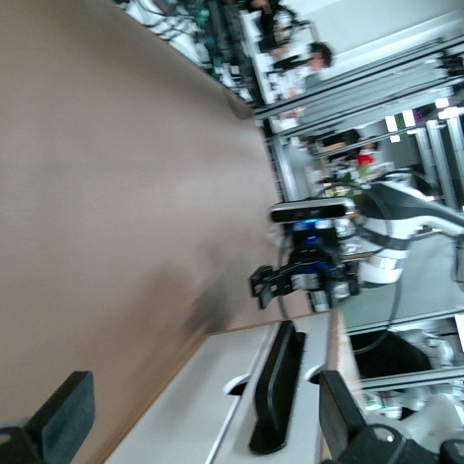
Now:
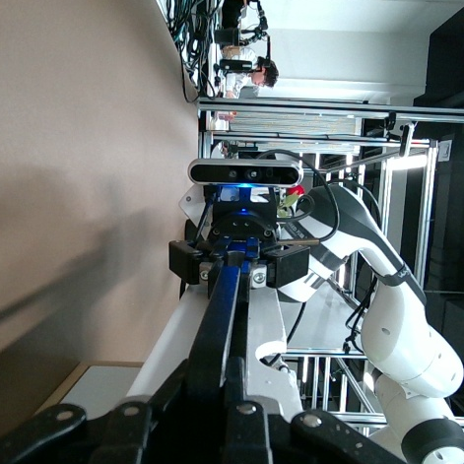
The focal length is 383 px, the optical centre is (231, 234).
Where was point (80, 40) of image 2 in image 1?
[136, 121]
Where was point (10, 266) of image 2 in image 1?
[132, 273]
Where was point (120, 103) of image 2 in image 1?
[178, 148]
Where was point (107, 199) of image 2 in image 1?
[188, 219]
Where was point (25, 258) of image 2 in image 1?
[140, 267]
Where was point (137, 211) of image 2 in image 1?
[217, 222]
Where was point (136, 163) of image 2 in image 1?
[205, 186]
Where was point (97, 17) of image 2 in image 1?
[143, 99]
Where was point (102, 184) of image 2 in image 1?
[181, 210]
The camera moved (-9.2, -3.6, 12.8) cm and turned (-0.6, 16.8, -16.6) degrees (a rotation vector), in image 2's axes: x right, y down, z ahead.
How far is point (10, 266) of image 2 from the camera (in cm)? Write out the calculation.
Same point in image 1: (132, 273)
Lens distortion: small
Without the rotation = (132, 273) rotated by (0.6, -16.8, 16.6) degrees = (-8, 222)
Shift in y = 222 − 266 = -44 px
Pixels from centre = 222 − 234 = -12 px
Depth = (focal length × move down − pixels from centre × move ahead) ÷ shift = (383 × (-3.6) − (-12) × 12.8) ÷ (-44) = (-1378.8 − (-153.6)) ÷ (-44) = -1225.2 ÷ (-44) = 27.8 cm
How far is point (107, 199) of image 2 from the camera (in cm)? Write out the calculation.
Same point in image 1: (188, 219)
Lens distortion: small
Without the rotation = (188, 219) rotated by (0.6, -16.8, 16.6) degrees = (76, 184)
Shift in x = 76 − 107 = -31 px
Pixels from centre = 76 − 231 = -155 px
Depth = (focal length × move right − pixels from centre × move ahead) ÷ shift = (383 × (-9.2) − (-155) × 12.8) ÷ (-31) = (-3523.6 − (-1984)) ÷ (-31) = -1539.6 ÷ (-31) = 49.7 cm
